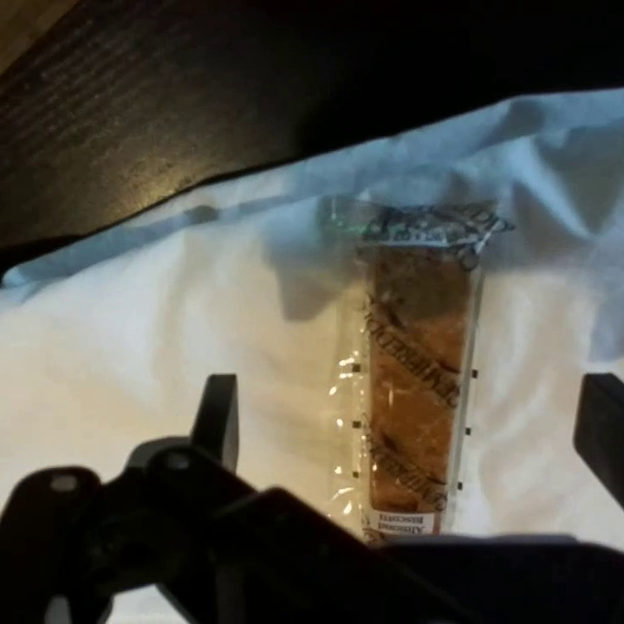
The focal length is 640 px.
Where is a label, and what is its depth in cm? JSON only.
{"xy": [390, 523], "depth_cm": 20.4}
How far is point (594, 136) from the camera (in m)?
0.16
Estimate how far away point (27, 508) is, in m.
0.10
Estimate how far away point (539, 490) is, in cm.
19.9
